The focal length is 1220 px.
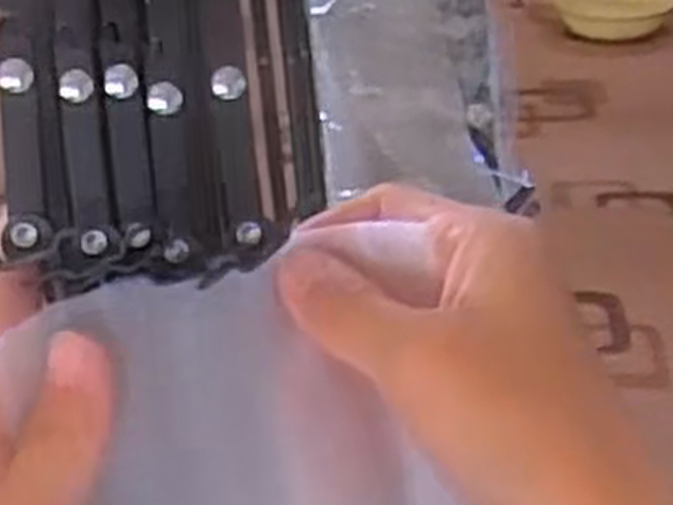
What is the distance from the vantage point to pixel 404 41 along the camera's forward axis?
0.35 meters

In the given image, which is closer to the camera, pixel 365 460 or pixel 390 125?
pixel 365 460

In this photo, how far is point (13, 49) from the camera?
0.29 meters

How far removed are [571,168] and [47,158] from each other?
1913mm

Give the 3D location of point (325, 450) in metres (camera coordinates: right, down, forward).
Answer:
(-0.003, 0.049, 0.306)

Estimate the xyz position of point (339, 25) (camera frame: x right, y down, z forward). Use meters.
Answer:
(0.001, -0.066, 0.354)

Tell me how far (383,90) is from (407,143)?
0.02 m

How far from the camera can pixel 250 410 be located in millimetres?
300

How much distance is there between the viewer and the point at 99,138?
0.964ft

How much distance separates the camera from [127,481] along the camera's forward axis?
293 mm

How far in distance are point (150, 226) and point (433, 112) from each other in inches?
3.82

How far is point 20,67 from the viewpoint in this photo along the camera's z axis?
287 mm

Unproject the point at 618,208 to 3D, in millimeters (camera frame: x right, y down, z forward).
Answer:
(458, -71, 1969)

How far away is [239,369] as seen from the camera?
0.980ft

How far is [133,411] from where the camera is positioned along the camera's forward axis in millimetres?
294

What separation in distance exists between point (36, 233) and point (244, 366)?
58mm

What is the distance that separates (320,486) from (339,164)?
97 mm

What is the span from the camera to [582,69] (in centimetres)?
234.6

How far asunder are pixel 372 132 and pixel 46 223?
10.3cm

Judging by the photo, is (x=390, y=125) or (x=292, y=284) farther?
(x=390, y=125)
